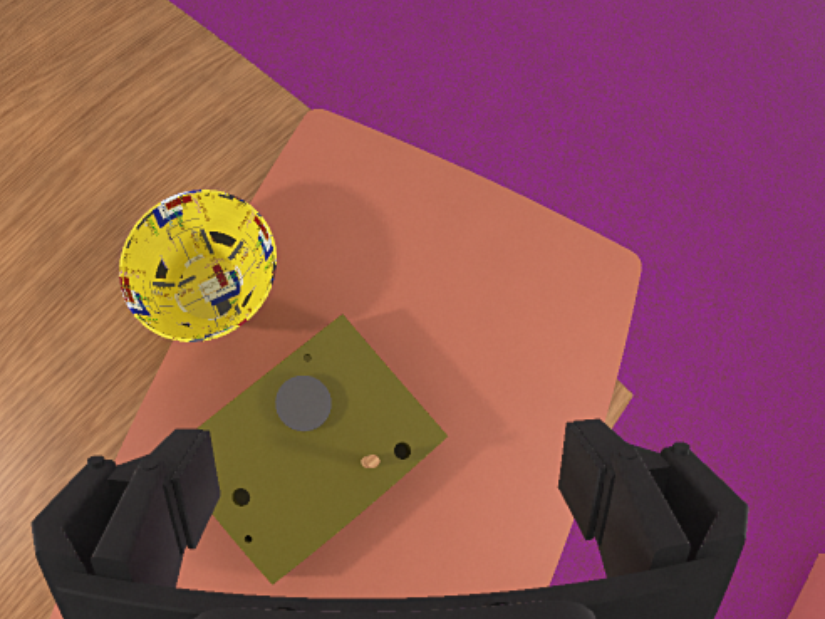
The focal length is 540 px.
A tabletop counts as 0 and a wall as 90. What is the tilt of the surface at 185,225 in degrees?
61
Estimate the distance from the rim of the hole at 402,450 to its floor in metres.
0.02
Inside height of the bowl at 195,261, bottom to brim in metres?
0.05
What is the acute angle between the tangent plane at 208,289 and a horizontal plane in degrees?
0
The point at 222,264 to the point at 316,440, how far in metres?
0.15
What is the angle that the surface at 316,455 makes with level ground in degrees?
0
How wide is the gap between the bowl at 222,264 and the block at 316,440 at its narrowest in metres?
0.03
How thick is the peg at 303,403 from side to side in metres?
0.03
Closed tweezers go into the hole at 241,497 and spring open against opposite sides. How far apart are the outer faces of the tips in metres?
0.01
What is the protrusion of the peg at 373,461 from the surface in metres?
0.03
